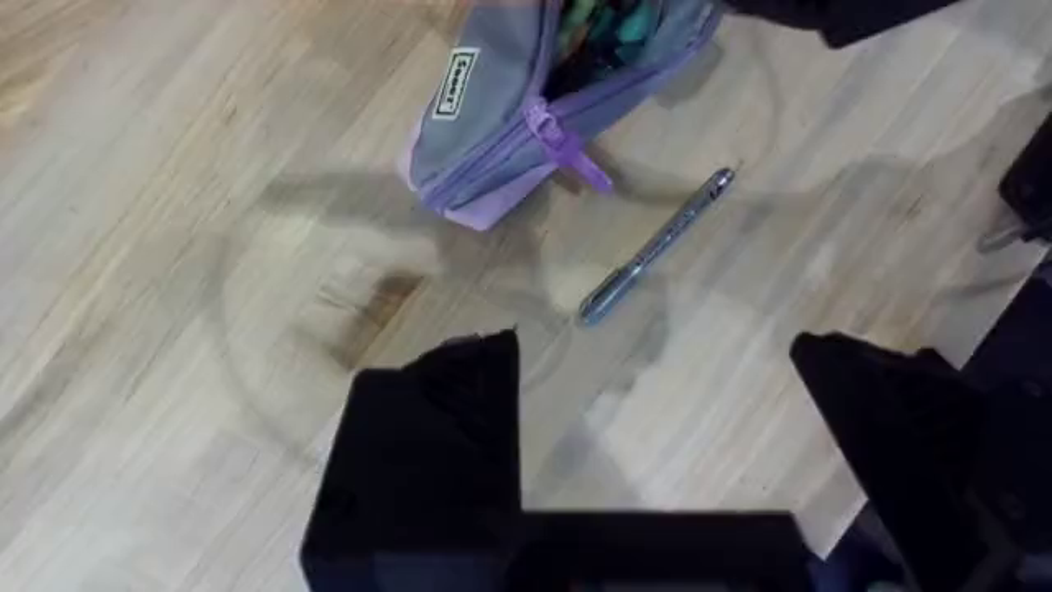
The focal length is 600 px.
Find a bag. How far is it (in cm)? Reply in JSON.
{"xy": [498, 134], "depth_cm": 29.0}
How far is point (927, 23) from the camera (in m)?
0.427
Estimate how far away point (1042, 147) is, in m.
0.442
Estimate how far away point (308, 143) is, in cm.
36.0
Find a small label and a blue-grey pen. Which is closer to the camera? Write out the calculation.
Small label: pixel (462, 58), depth ≈ 32.1 cm
Blue-grey pen: pixel (618, 282), depth ≈ 39.2 cm
Compare the depths: 32.1 < 39.2
Closer: small label
